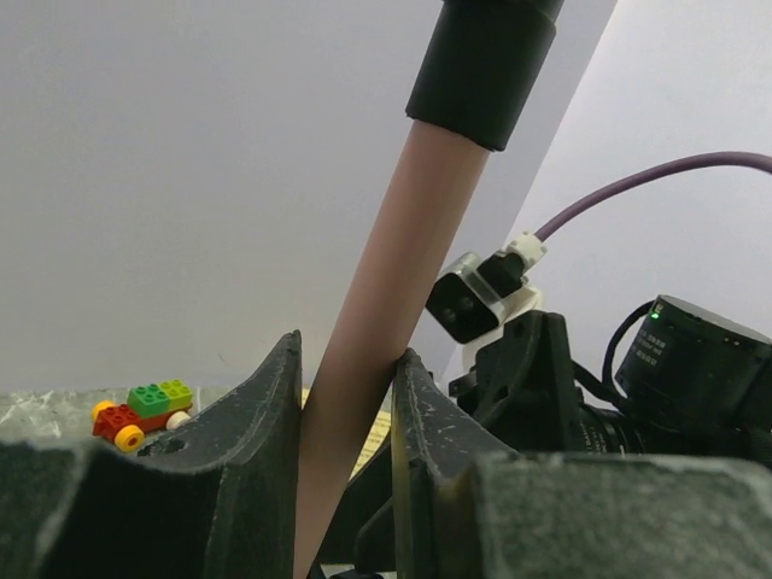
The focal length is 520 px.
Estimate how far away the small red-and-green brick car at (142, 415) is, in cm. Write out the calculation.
Real size ≈ 5.0 cm
Edges: (131, 388), (149, 431)
Size in pixels = √((149 - 131)² + (431 - 388)²) = 47 px
Distance = focal length × real size / size in pixels = 520 × 5.0 / 47 = 55.3 cm
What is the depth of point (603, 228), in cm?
83.7
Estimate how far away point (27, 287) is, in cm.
54.4
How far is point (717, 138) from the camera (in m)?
0.724
